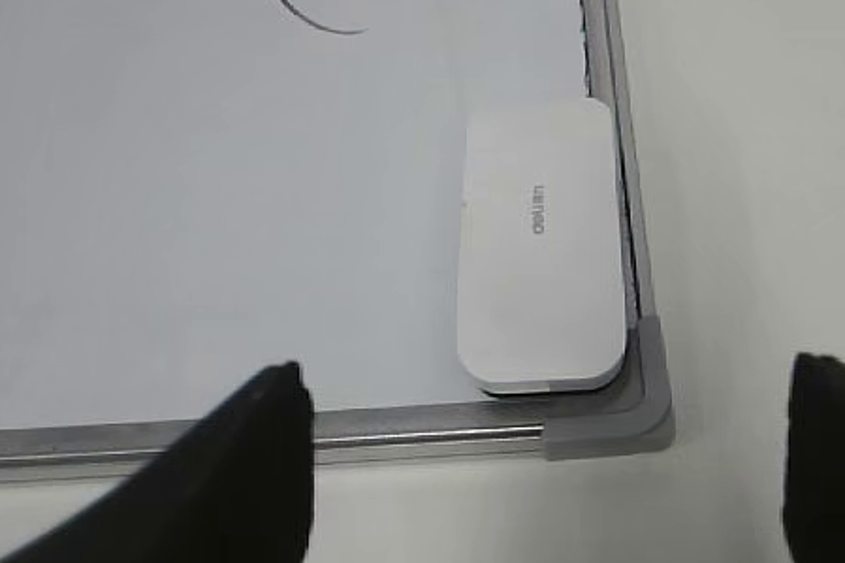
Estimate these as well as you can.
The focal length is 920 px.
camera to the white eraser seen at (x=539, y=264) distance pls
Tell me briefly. Roughly 34.4 centimeters from the viewpoint.
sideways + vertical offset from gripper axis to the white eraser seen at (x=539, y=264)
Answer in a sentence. You'd move 0.1 centimeters right and 8.1 centimeters down.
